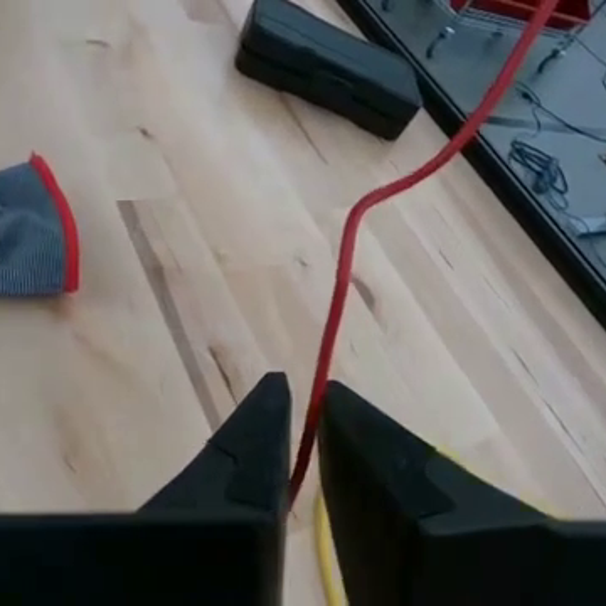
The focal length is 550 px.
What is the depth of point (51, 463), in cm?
21.1
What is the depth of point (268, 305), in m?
0.305
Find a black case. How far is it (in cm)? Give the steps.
Pixel: (302, 56)
Endpoints: (245, 28), (418, 107)
Size in the image = √((418 − 245)² + (107 − 28)²) = 190 px
True size ≈ 15.5 cm
Distance = focal length × true size ÷ size in the image = 550 × 15.5 ÷ 190 = 44.9 cm
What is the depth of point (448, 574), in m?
0.052
